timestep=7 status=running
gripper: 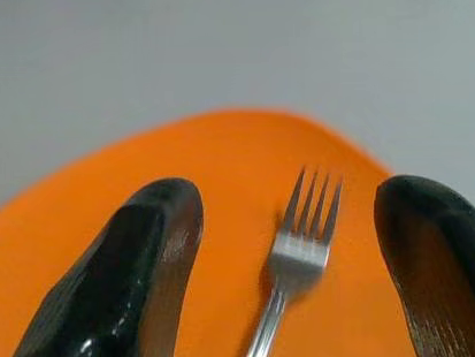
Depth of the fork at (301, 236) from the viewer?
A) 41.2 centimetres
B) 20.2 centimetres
B
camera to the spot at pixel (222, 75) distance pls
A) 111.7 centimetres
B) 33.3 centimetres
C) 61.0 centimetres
B
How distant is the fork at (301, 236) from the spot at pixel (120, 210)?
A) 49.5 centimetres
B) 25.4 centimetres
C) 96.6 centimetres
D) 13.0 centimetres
D
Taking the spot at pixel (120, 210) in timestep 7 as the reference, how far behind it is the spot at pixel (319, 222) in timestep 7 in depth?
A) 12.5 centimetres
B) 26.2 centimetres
A
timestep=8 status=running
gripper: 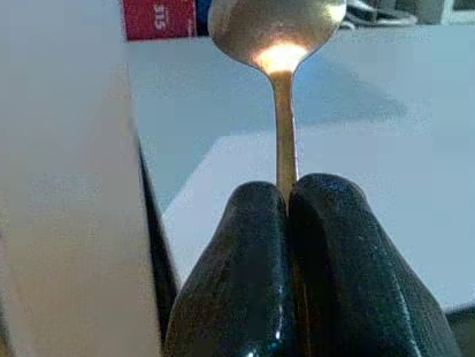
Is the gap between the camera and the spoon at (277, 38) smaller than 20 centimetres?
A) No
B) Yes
B
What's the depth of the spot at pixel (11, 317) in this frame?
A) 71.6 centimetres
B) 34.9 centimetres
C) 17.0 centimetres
B
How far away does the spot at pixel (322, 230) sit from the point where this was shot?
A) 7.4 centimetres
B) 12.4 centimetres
A
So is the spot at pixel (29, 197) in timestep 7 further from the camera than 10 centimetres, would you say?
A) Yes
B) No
A
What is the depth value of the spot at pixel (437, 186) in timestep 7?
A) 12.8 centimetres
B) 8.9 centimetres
B
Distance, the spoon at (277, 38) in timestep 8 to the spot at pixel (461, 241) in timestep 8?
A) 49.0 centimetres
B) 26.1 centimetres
B
